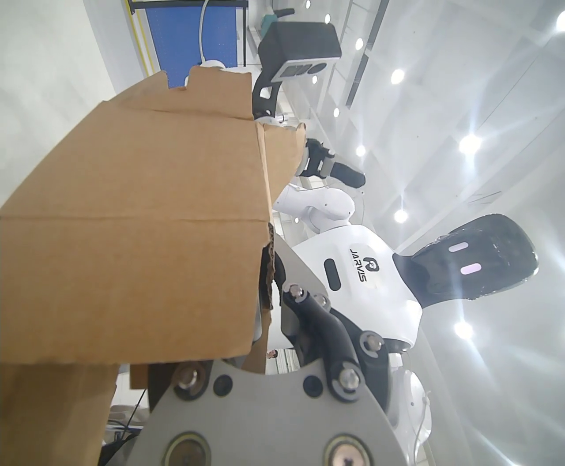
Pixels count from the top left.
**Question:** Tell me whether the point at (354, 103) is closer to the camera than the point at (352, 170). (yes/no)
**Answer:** no

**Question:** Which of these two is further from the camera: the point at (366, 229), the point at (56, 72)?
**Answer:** point at (366, 229)

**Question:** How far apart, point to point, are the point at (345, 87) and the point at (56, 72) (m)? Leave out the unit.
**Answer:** 6.11

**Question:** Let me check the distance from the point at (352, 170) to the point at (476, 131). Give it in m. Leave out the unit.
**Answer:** 4.72

